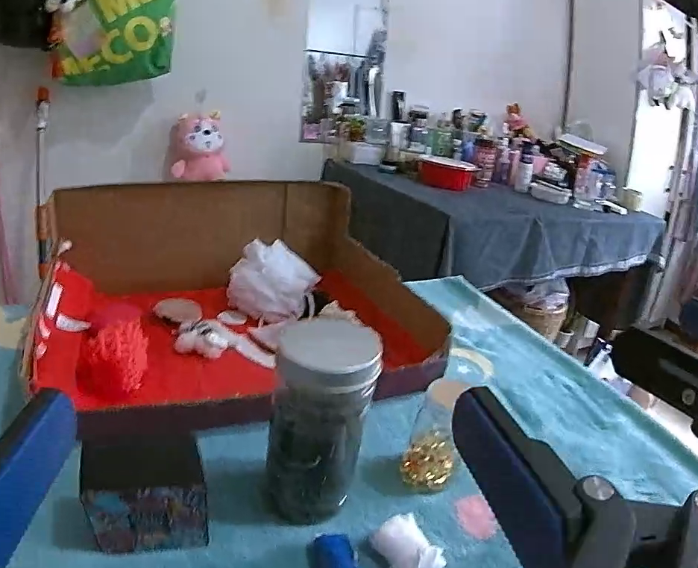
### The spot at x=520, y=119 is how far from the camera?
Depth: 173.1 centimetres.

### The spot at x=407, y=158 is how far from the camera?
Depth: 138.1 centimetres.

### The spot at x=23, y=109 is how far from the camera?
Depth: 101.3 centimetres.

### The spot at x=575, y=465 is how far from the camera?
Depth: 34.4 centimetres.

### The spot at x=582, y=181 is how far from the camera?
Depth: 136.3 centimetres.

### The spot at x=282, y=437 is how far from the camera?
Depth: 24.9 centimetres.

